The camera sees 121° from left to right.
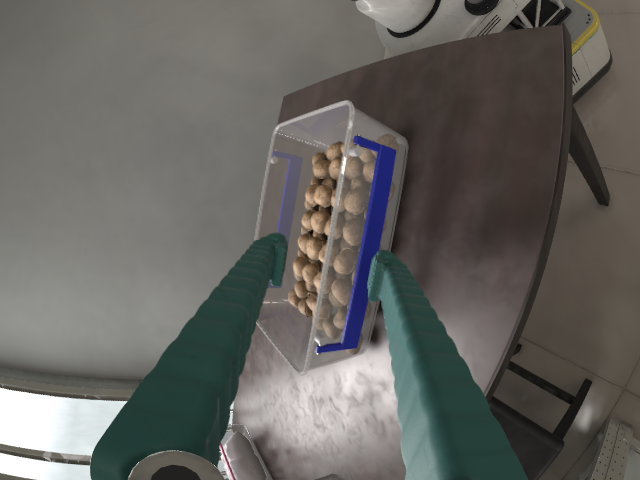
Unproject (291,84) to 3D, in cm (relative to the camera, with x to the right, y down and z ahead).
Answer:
(-12.6, -69.0, 122.2)

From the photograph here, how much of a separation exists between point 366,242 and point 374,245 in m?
0.013

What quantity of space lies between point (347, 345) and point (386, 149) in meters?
0.239

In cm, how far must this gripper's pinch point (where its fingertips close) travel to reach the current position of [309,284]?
20.5

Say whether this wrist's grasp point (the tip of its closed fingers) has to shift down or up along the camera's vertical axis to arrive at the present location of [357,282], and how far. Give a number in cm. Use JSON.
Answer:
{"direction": "down", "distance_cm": 2.3}

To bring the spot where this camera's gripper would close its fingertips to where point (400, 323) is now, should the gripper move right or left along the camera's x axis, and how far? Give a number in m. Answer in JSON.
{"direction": "right", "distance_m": 0.035}

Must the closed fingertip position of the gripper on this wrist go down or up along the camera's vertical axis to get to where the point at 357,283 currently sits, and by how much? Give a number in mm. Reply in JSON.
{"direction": "down", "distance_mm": 24}

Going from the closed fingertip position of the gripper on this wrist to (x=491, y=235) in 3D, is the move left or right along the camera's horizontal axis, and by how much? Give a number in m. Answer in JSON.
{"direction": "right", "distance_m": 0.164}

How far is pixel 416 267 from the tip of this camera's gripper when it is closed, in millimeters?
121

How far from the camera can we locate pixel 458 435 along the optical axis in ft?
0.203

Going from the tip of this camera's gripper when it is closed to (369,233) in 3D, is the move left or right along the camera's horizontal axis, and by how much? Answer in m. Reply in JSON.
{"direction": "right", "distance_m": 0.048}

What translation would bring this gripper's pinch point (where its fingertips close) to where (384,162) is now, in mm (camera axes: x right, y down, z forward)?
(65, -114, 30)

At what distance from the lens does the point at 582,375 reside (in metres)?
0.613

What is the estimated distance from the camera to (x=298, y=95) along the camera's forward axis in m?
0.697

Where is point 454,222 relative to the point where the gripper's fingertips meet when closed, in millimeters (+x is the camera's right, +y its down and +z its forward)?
(140, -45, 10)

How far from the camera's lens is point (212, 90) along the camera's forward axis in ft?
3.507

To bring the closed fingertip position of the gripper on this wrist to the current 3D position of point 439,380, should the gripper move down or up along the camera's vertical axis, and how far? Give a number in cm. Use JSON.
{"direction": "down", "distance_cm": 2.2}

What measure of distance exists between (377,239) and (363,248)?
2.2 cm

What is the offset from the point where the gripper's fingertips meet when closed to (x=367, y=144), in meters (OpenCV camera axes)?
(0.044, -0.130, 0.014)

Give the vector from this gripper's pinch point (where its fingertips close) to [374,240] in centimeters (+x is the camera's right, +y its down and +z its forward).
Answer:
(5.5, -2.6, 4.4)
